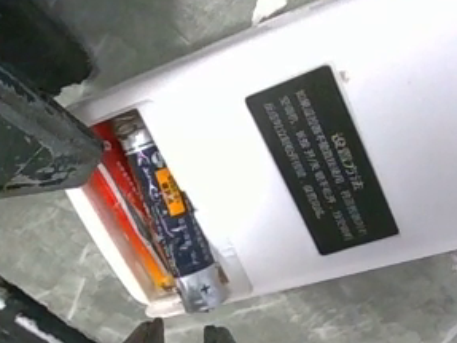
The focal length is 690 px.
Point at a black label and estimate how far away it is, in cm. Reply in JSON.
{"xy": [301, 114], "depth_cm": 12.7}
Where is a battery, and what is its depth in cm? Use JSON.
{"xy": [179, 236], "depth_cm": 15.2}
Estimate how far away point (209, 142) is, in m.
0.137
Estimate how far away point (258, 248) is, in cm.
14.8
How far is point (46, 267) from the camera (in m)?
0.189
